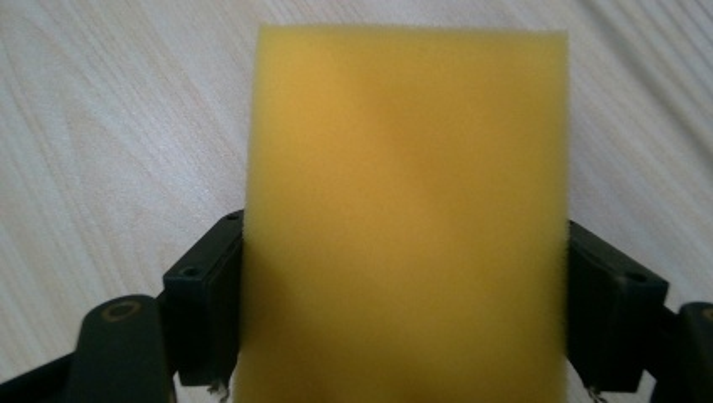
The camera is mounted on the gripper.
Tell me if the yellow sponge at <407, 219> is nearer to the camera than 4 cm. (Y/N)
N

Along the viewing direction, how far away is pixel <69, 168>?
11.5 cm

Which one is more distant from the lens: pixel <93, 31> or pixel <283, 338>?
pixel <93, 31>

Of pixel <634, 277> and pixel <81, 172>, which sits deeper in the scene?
pixel <81, 172>

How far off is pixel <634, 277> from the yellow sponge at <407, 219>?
4.2 cm

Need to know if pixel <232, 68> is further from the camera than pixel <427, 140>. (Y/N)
Y

